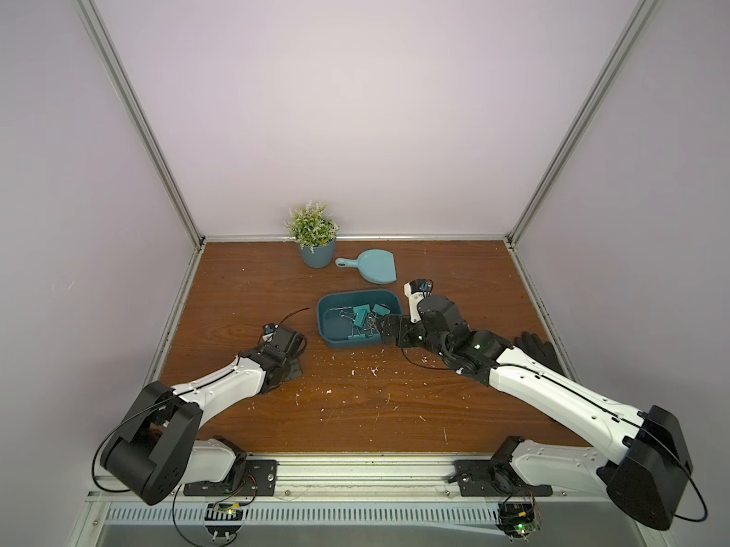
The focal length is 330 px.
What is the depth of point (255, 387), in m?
0.612
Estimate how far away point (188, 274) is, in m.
1.203
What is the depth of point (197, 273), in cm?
115.7
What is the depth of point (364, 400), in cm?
86.1
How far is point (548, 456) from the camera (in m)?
0.573
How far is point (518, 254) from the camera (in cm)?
125.2
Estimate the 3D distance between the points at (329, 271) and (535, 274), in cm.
72.8
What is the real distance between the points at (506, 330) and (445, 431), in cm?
36.3
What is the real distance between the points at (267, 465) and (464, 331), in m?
0.542
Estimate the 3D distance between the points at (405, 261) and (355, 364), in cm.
42.4
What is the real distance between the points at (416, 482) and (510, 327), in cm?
52.3
